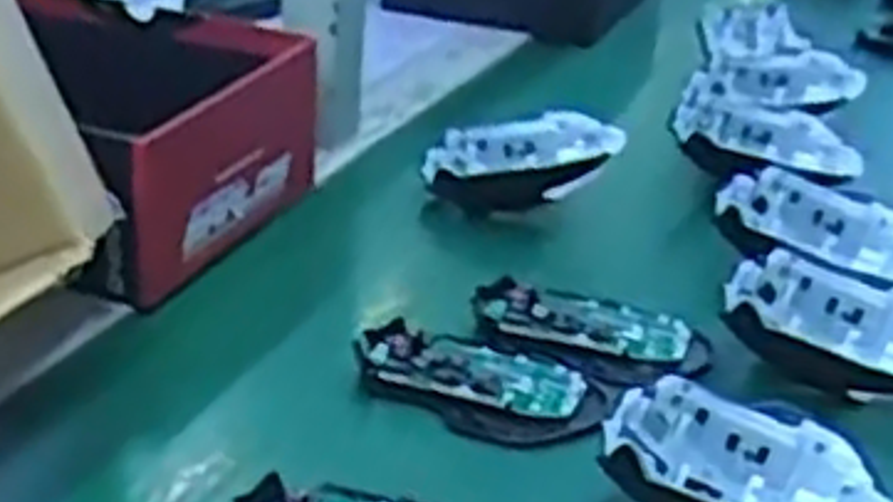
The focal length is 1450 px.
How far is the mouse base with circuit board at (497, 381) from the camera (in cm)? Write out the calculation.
Opposite edges: (352, 347), (604, 417)
Actual size ≈ 12.1 cm
Size in the image = sqrt((604 - 352)^2 + (417 - 347)^2) = 262 px
Distance = focal length * actual size / size in the image = 1450 * 12.1 / 262 = 67.0 cm
